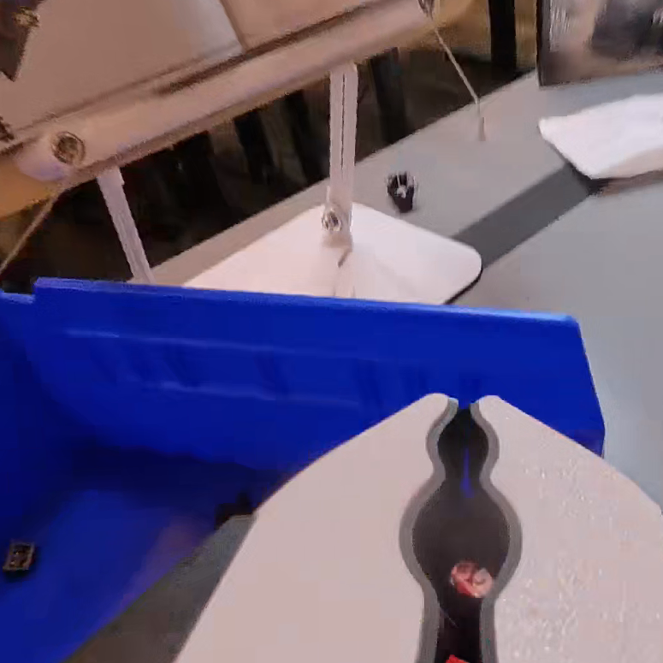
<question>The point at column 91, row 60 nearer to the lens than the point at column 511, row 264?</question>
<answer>Yes.</answer>
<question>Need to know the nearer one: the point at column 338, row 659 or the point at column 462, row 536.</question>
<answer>The point at column 338, row 659.</answer>
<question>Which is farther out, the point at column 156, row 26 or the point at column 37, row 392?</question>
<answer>The point at column 37, row 392.</answer>
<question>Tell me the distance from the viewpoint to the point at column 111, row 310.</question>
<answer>34.4 cm.</answer>
